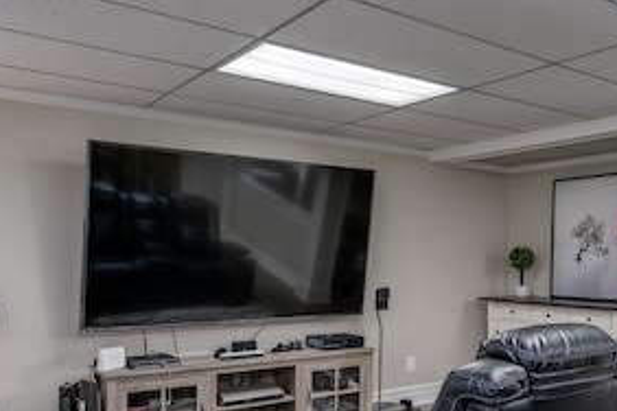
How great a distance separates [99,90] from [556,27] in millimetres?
2680

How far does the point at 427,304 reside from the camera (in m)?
5.49

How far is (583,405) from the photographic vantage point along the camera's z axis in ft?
5.07

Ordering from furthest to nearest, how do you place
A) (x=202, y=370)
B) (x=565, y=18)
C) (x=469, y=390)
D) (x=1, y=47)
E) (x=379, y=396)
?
(x=379, y=396) > (x=202, y=370) > (x=1, y=47) > (x=565, y=18) > (x=469, y=390)

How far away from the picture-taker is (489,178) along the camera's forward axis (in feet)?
19.4

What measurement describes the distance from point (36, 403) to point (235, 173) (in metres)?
1.83

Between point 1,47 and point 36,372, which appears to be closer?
point 1,47

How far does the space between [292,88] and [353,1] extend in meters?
1.36

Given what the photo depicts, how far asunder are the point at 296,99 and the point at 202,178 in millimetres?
807

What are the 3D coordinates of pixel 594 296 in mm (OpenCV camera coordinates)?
(2385, 755, 4877)

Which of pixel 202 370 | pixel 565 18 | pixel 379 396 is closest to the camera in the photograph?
pixel 565 18

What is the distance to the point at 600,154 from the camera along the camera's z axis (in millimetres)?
4876

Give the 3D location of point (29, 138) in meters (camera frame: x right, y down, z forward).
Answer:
(-1.60, -0.38, 4.23)

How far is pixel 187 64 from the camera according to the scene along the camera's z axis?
3.41 meters

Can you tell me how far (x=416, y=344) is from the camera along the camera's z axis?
214 inches

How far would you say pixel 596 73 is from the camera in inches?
119

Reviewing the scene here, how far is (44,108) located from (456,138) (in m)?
2.79

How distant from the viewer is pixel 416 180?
5.51 meters

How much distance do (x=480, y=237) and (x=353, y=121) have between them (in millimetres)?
2046

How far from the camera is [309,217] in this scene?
4.65m

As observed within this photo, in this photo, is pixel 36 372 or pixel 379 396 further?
pixel 379 396

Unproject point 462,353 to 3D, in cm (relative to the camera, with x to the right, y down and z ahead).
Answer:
(146, 139, 568)
